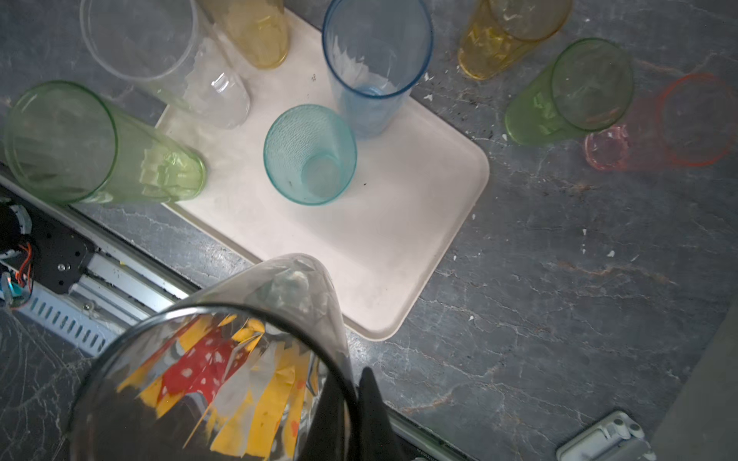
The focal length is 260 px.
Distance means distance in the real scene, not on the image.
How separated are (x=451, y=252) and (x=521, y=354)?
0.164m

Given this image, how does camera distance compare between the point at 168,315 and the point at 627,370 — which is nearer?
the point at 168,315

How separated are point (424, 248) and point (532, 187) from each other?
16.4 centimetres

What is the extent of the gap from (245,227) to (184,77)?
6.71 inches

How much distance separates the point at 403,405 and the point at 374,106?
0.350 metres

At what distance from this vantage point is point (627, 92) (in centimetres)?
25.7

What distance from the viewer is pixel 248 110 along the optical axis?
321 millimetres

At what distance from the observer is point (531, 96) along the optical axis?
282mm

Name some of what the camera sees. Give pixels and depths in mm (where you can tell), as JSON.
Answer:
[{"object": "beige tray", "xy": [399, 224], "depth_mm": 339}, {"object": "smoke-grey glass", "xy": [223, 359]}]

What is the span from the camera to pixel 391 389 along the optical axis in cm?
35.0

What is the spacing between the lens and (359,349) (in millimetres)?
346

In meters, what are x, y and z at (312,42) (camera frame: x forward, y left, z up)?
(0.325, 0.054, 0.222)

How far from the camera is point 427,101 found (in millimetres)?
337

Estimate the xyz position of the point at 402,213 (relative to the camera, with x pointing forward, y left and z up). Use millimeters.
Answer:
(338, -61, 22)

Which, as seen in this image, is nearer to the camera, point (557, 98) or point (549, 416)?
point (557, 98)

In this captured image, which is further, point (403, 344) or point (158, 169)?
point (403, 344)

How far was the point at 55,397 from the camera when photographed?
1.090ft

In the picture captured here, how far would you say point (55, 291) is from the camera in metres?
0.328
